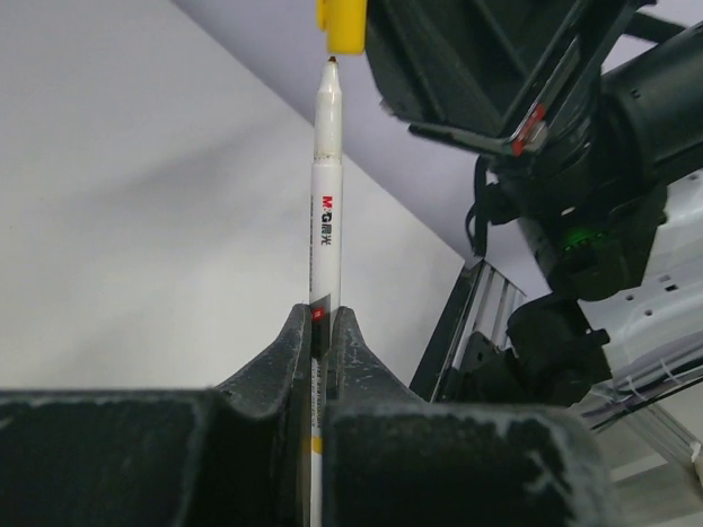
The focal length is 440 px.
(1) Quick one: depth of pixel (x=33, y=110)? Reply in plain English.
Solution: Seen from the camera, pixel (x=33, y=110) lies at a depth of 38.9 centimetres.
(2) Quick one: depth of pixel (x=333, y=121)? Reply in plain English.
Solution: Seen from the camera, pixel (x=333, y=121) lies at a depth of 13.0 centimetres.
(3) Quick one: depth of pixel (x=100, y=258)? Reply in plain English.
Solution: Seen from the camera, pixel (x=100, y=258) lies at a depth of 33.3 centimetres.
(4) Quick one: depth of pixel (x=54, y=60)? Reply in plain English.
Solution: Seen from the camera, pixel (x=54, y=60) lies at a depth of 44.7 centimetres.
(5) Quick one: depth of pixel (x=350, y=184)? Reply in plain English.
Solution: Seen from the camera, pixel (x=350, y=184) lies at a depth of 64.1 centimetres.
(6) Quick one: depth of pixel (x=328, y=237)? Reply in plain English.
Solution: Seen from the camera, pixel (x=328, y=237) lies at a depth of 13.4 centimetres.
